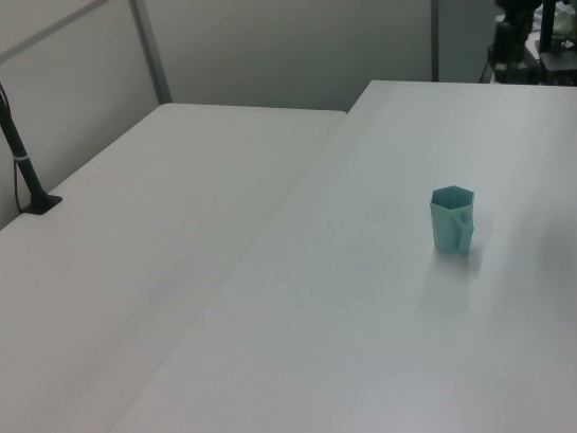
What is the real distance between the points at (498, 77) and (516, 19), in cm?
9.4
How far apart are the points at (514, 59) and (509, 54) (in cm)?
10.8
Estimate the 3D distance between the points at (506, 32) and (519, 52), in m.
0.135
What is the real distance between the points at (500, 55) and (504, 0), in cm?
8.3
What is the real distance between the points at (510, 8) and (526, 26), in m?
0.073
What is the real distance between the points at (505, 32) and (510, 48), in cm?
4.0
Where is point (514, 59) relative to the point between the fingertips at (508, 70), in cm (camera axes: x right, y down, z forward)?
1.7, -2.7, 2.9
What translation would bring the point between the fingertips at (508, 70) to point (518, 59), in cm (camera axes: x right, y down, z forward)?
2.4, -2.6, 2.6
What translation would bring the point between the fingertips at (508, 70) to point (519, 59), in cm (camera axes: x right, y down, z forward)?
2.5, -2.6, 2.5
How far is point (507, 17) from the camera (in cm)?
102.6
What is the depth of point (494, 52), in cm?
103.2
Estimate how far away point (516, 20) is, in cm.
102.3
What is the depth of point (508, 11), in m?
1.020
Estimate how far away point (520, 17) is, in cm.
103.7
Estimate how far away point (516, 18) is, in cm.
102.2
